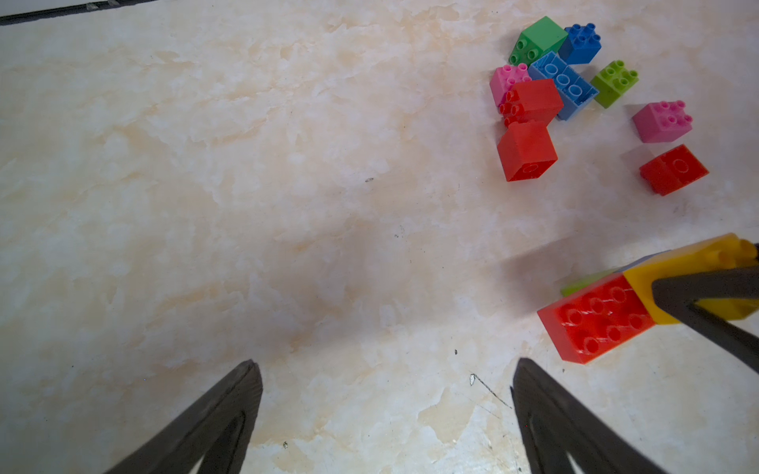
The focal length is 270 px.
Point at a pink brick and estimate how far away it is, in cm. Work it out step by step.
Location: (662, 121)
Edges: (660, 101), (665, 142)
Size in the image = √((665 - 660)² + (142 - 101)²) = 41 px
Actual size ≈ 3.8 cm
Distance = focal length × actual size / size in the image = 270 × 3.8 / 41 = 25.0 cm
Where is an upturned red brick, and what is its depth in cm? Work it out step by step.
Location: (673, 169)
Edges: (664, 153), (681, 187)
Size in the image = √((681 - 664)² + (187 - 153)²) = 38 px
Actual size ≈ 3.2 cm
Distance = focal length × actual size / size in the image = 270 × 3.2 / 38 = 22.7 cm
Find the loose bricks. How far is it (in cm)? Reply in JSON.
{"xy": [546, 82], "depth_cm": 25.5}
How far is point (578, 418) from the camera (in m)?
0.07
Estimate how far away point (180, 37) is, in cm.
31.0
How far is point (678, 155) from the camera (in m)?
0.24
